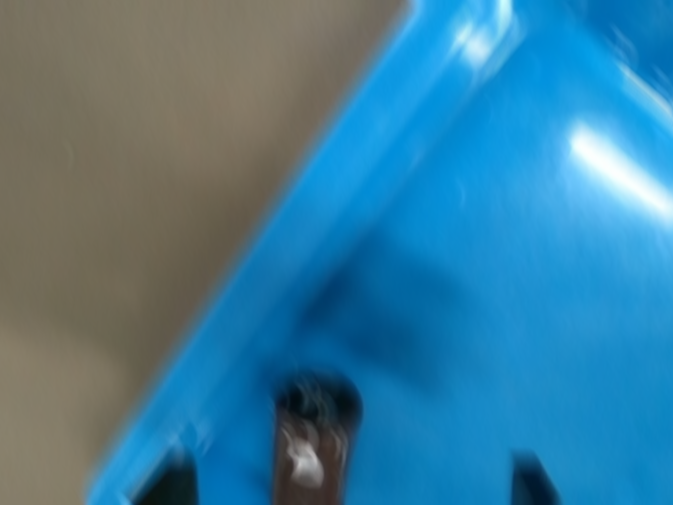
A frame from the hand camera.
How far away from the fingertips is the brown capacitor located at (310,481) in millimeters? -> 16 millimeters
